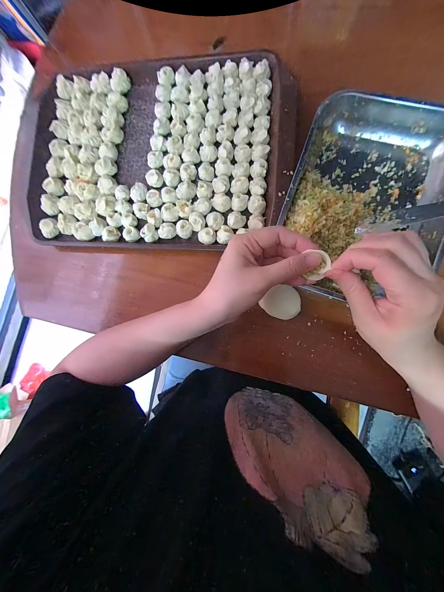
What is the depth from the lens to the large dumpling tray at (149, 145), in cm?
31.5
